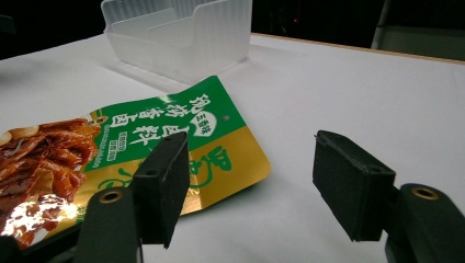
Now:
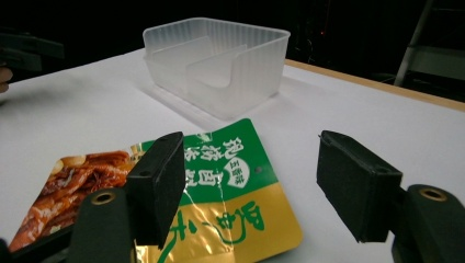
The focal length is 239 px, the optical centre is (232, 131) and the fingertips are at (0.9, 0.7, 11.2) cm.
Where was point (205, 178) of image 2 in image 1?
[170, 132]
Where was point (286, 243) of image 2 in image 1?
[254, 177]
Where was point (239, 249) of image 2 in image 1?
[205, 191]
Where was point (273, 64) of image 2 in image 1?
[239, 23]
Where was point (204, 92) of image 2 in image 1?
[168, 55]
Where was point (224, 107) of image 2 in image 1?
[190, 71]
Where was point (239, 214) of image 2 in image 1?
[205, 160]
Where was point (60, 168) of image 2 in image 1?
[8, 139]
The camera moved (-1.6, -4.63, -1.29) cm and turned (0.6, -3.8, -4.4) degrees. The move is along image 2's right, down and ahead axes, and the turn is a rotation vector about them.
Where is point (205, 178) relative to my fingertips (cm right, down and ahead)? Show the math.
Match in image 1: (170, 132)
Lens distortion: small
Without the rotation = (170, 132) rotated by (-0.6, 3.8, 4.4) degrees = (187, 130)
Disparity in y = 130 − 178 = -48 px
Pixels from centre = 130 − 131 = -1 px
Depth = (focal length × move down − pixels from centre × move ahead) ÷ disparity = (239 × (-4.63) − (-1) × (-1.29)) ÷ (-48) = (-1106.57 − 1.29) ÷ (-48) = -1107.86 ÷ (-48) = 23.1 cm
Right of the camera = (x − centre x) × depth ÷ focal length = (205 − 232) × 23.1 ÷ 239 = -2.6 cm
Down from the camera = (y − centre y) × depth ÷ focal length = (178 − 131) × 23.1 ÷ 239 = 4.5 cm
Offset = (right, down, depth) − fingertips = (-2.6, 4.5, 23.1) − (0.9, 0.7, 11.2) = (-3.5, 3.8, 11.9) cm
Between the fingers? no
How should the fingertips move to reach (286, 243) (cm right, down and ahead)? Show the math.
Match in image 1: (254, 177)
Lens distortion: small
Without the rotation = (254, 177) rotated by (-0.6, 3.8, 4.4) degrees = (266, 182)
Disparity in y = 182 − 243 = -61 px
Pixels from centre = 182 − 131 = 51 px
Depth = (focal length × move down − pixels from centre × move ahead) ÷ disparity = (239 × (-4.63) − 51 × (-1.29)) ÷ (-61) = (-1106.57 − (-65.79)) ÷ (-61) = -1040.78 ÷ (-61) = 17.1 cm
Right of the camera = (x − centre x) × depth ÷ focal length = (286 − 232) × 17.1 ÷ 239 = 3.9 cm
Down from the camera = (y − centre y) × depth ÷ focal length = (243 − 131) × 17.1 ÷ 239 = 8.0 cm
Offset = (right, down, depth) − fingertips = (3.9, 8.0, 17.1) − (0.9, 0.7, 11.2) = (3.0, 7.3, 5.9) cm
Between the fingers? no
